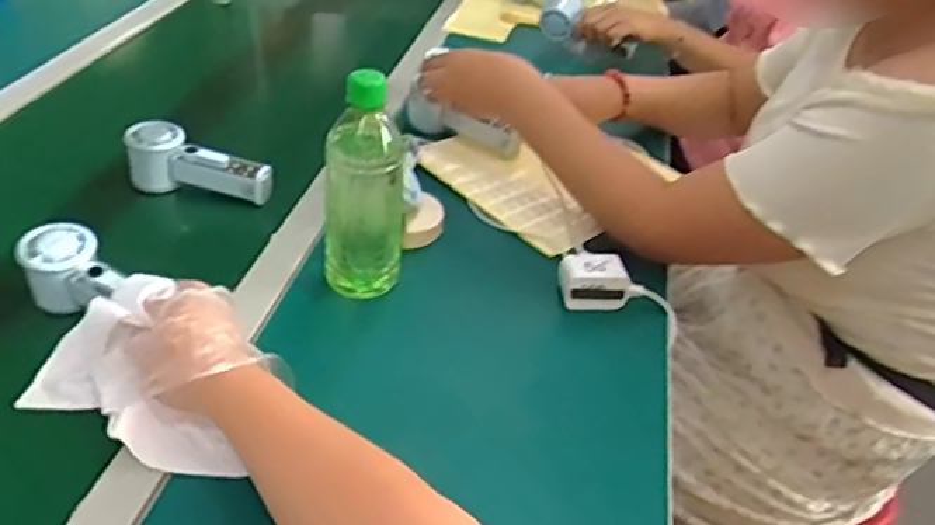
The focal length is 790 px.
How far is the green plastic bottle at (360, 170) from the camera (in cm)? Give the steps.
Opposite edges: (364, 68), (364, 298)
True size: about 20.1 cm
Size in the image = 298 - 68 = 230 px
Depth = focal length * true size / size in the image = 790 * 20.1 / 230 = 69.0 cm
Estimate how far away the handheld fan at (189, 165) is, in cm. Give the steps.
Opposite edges: (127, 153), (273, 169)
True size: about 15.2 cm
Size in the image = sqrt((273 - 127)^2 + (169 - 153)^2) = 147 px
Depth = focal length * true size / size in the image = 790 * 15.2 / 147 = 81.7 cm
